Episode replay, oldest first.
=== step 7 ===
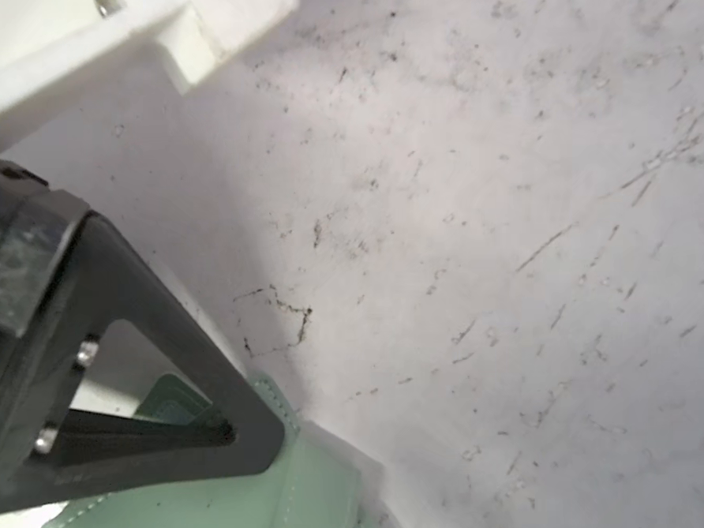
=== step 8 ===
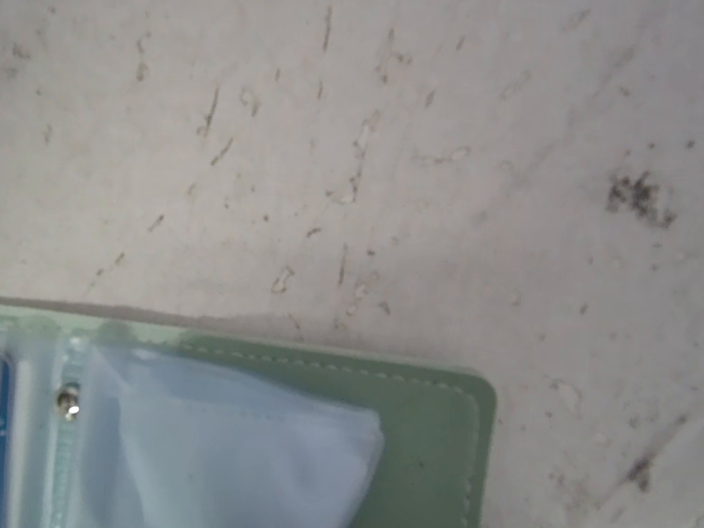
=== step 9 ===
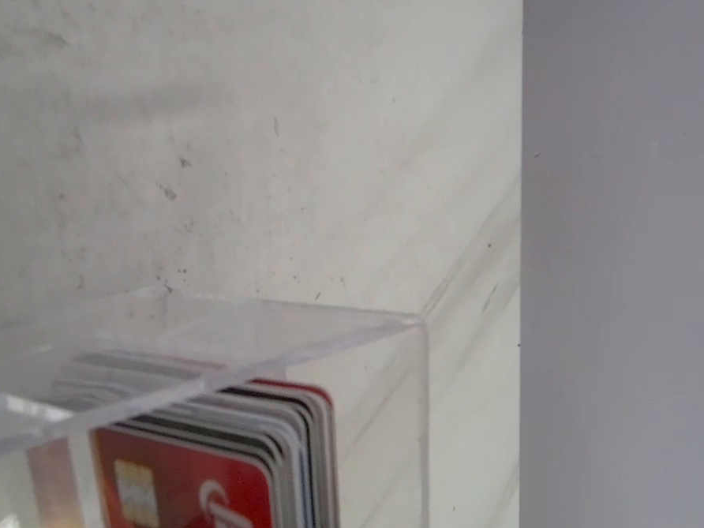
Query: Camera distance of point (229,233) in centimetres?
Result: 14.8cm
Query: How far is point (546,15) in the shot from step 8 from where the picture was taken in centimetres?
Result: 11.1cm
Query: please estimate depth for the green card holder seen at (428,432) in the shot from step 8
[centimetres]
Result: 10.4cm
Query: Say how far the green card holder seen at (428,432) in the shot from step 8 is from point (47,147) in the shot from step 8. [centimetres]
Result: 9.0cm
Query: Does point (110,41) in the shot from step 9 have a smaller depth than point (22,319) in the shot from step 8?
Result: nope
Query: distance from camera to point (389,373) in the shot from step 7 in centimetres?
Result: 16.5cm
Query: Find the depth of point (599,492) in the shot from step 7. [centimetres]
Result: 15.9cm
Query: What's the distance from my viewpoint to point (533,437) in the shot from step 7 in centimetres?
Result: 16.2cm
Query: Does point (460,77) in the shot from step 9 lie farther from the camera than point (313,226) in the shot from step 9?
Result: yep
